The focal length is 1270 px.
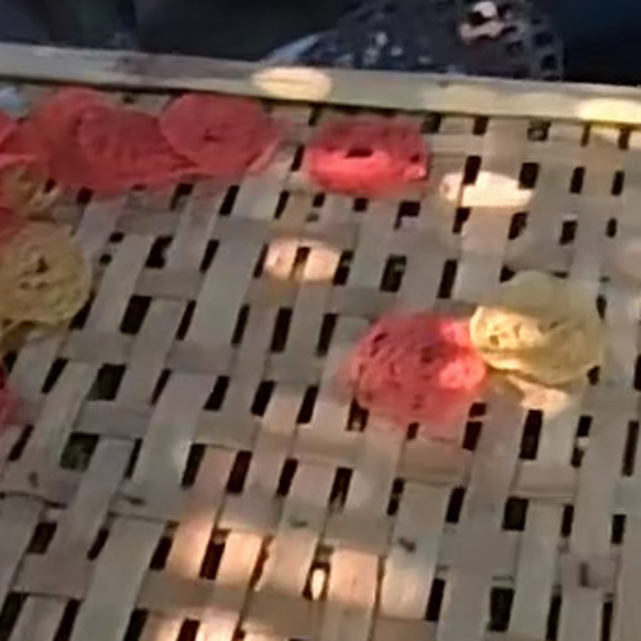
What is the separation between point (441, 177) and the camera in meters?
0.695

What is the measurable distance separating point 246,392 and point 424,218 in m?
0.144

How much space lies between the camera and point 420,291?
64.7 centimetres

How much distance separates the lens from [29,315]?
0.655m

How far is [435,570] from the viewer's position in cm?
55.6

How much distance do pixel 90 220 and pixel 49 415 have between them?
0.408ft

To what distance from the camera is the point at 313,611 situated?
1.800ft

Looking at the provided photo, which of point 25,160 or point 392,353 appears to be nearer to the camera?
point 392,353

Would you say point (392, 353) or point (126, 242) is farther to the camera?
point (126, 242)

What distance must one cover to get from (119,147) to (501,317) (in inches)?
9.10

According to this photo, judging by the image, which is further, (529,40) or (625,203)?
(529,40)

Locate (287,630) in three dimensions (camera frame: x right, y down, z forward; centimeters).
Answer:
(-1.4, 13.1, 54.4)

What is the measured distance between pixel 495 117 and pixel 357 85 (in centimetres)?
8.5

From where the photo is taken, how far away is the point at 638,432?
588 mm

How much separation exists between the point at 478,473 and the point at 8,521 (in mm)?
214

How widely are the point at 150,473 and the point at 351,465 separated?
9.3 cm

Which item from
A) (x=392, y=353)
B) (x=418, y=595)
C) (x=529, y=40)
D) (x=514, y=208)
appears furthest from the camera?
(x=529, y=40)

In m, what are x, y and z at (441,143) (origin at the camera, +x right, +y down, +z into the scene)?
(0.068, -0.100, 0.712)

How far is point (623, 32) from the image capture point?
2.213m

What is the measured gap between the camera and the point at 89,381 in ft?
2.081

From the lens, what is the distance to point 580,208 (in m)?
0.675

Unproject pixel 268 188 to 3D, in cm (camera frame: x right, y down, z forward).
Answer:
(-2.8, -7.3, 69.8)

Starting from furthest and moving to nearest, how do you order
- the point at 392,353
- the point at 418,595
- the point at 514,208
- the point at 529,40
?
the point at 529,40, the point at 514,208, the point at 392,353, the point at 418,595
